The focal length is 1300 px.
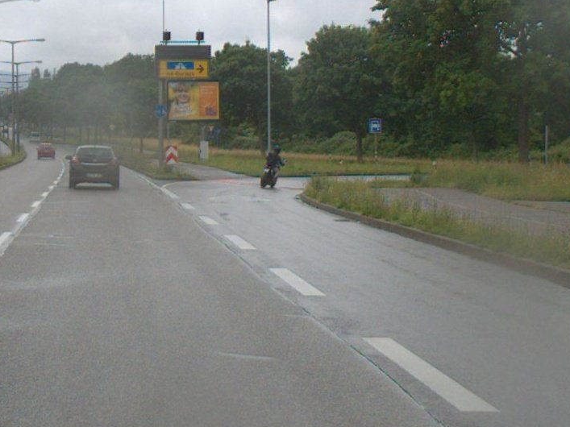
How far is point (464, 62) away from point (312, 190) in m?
24.4

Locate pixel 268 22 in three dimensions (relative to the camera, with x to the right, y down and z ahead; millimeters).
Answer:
(-893, -9536, 67954)

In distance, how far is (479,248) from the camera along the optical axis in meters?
19.5

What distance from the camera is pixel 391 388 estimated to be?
8.30 m

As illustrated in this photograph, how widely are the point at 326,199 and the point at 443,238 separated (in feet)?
38.2

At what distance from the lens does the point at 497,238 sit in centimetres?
1942

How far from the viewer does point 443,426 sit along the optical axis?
7.23 metres

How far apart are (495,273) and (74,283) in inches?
200

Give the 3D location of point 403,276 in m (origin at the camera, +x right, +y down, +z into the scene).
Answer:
(1.36, 0.70, 15.53)

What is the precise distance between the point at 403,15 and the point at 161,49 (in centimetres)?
1262

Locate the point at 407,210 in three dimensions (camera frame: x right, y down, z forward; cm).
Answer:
(230, -6, 2523)

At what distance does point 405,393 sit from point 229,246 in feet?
35.1

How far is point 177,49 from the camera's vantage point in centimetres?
5665

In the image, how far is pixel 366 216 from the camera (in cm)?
2750

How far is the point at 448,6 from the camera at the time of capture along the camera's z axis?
60.2 m

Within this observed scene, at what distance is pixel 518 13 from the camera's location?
189ft

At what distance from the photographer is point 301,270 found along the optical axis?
15.7 metres
